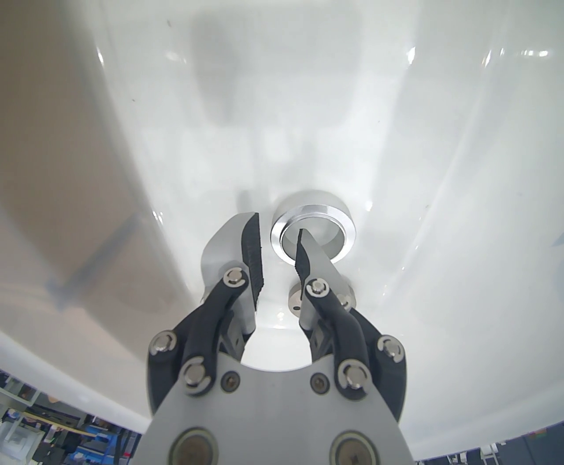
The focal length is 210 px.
For the silver plate located at (x=272, y=413) and the spot at (x=392, y=319), which is farther from the camera?
The spot at (x=392, y=319)
Distance from camera to the spot at (x=478, y=124): does it exceed 40 millimetres? True or false?
True
Tell me how far into the scene the spot at (x=320, y=133) sits, measured from the camera. Use millimeters. Roughly is fine.
100 millimetres
Range to the spot at (x=327, y=23)? Use millimeters. Roughly is fine.
75 millimetres
What's nearer the camera in this picture, the spot at (x=114, y=38) or the spot at (x=124, y=401)?
The spot at (x=114, y=38)
How far does the spot at (x=49, y=330) lie from the point of view of this shot? Use millimeters. Roughly is fine.
77 millimetres
